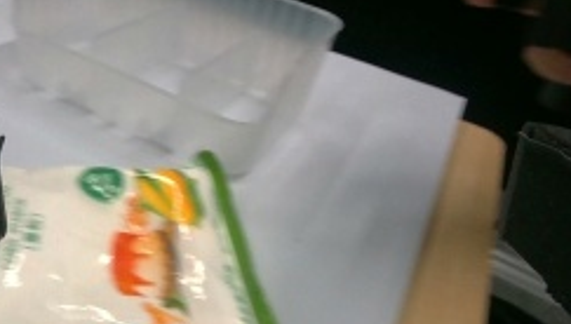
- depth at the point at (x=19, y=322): 7.8 in.
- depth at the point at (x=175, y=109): 13.0 in.
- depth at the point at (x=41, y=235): 9.1 in.
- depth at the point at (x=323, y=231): 13.4 in.
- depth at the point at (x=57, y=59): 13.9 in.
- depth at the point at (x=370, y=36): 41.5 in.
